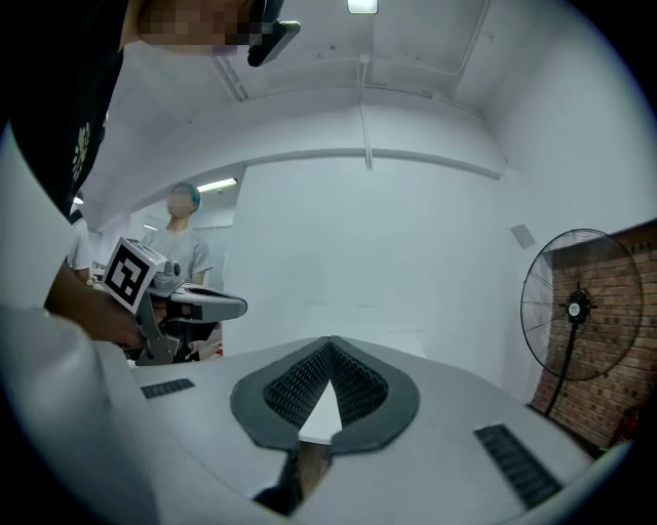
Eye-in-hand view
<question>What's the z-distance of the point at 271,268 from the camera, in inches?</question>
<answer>38.9 in</answer>
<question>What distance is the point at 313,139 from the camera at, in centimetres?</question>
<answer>106.0 cm</answer>
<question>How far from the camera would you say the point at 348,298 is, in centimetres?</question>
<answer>90.8 cm</answer>
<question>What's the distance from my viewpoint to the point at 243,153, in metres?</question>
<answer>1.130 m</answer>
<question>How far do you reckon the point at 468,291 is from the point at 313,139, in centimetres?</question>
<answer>160.7 cm</answer>
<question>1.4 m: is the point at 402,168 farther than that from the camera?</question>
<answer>No</answer>
